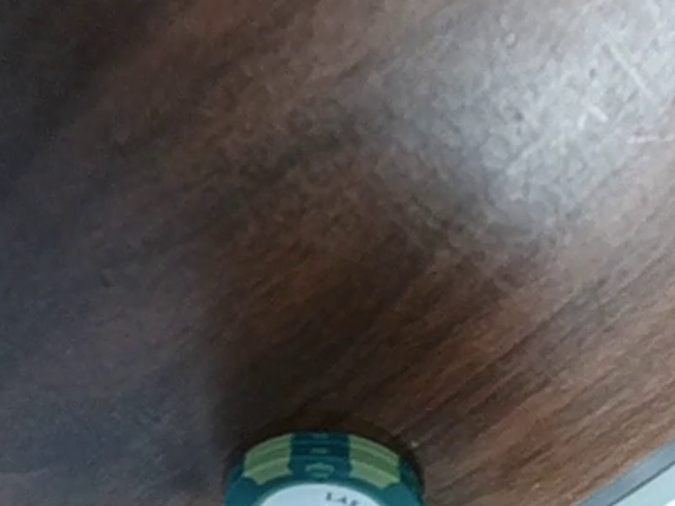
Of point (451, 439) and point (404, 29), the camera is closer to point (404, 29).
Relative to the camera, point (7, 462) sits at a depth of 0.11 metres.
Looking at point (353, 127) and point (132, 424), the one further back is point (132, 424).
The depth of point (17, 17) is 0.07 metres.
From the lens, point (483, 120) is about 0.08 metres away.
